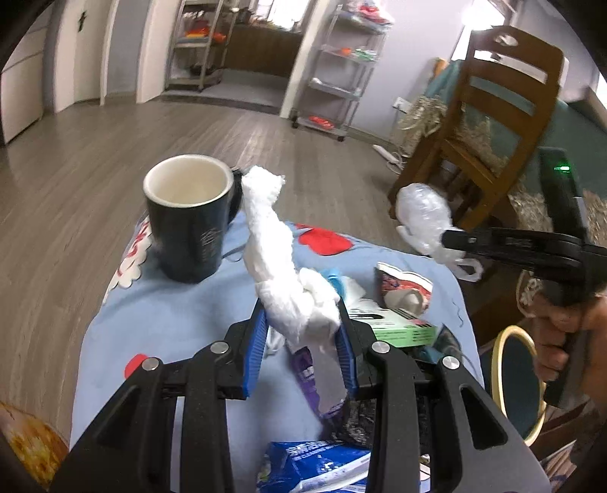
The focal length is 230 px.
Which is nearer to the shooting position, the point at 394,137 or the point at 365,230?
the point at 365,230

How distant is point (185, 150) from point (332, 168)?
0.67 m

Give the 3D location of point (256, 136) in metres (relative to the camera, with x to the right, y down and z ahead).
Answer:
(-0.228, -0.577, 1.086)

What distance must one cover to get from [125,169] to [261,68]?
2776mm

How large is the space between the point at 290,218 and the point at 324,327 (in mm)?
644

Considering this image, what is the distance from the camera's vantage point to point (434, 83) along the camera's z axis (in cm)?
62.0

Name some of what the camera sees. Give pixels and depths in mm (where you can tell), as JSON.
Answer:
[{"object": "wooden chair", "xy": [489, 125]}, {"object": "twisted white tissue", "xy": [273, 262], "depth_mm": 111}, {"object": "light blue cloth", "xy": [159, 322], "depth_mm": 191}]

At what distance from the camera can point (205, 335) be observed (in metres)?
0.20

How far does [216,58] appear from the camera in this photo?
5.515 ft

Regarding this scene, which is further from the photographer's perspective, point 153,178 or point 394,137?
point 394,137

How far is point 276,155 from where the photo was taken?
99.3 cm

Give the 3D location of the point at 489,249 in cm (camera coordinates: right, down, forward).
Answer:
(14.7, 0.1, 13.8)

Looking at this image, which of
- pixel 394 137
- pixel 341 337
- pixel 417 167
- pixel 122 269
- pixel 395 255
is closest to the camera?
pixel 341 337

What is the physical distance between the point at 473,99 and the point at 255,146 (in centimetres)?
93.5

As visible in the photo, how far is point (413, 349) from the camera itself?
7.34 inches

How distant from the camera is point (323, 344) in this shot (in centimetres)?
10.4

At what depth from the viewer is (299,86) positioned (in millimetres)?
1234

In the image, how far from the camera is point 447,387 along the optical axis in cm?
5.3
